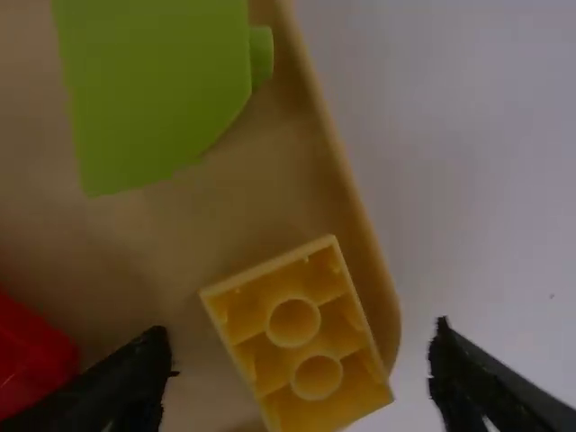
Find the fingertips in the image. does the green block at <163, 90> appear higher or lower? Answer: Higher
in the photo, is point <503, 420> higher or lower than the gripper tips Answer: Lower
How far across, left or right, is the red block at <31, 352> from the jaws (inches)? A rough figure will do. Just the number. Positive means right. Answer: -2
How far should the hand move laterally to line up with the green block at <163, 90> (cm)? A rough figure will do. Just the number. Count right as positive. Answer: -2
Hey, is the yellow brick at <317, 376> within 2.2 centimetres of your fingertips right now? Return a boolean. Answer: True
